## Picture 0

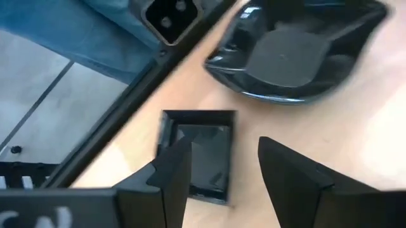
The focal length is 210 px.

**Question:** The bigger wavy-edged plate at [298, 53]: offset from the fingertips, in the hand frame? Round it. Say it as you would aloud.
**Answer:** six centimetres right / four centimetres up / five centimetres forward

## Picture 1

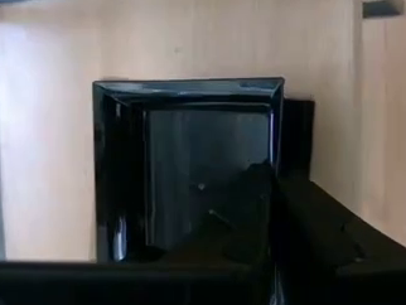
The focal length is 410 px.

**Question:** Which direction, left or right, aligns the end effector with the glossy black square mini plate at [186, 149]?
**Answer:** left

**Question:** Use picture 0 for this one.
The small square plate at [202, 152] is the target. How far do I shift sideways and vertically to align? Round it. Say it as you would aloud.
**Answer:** one centimetre left / three centimetres down

